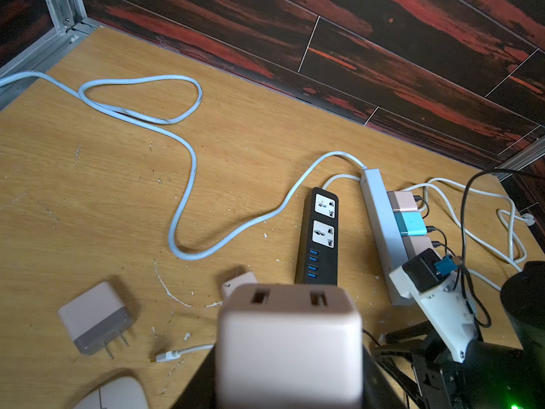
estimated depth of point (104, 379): 21.2 cm
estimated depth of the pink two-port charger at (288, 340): 6.2 cm
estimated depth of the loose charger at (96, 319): 21.1 cm
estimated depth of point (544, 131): 59.8 cm
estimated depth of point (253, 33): 46.7 cm
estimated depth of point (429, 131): 62.0 cm
